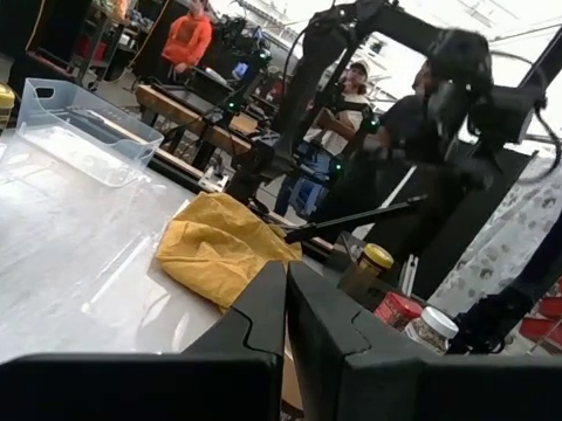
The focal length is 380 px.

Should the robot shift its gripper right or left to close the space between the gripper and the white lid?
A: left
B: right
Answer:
B: right
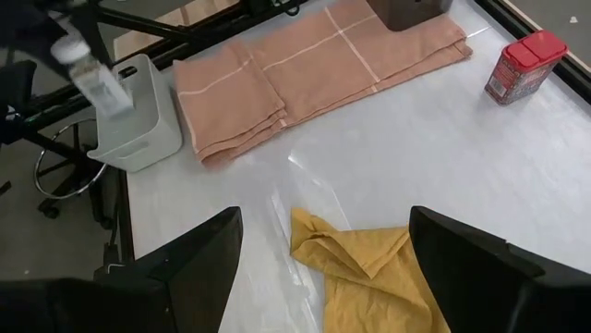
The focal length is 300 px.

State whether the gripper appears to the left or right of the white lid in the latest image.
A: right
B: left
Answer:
A: right
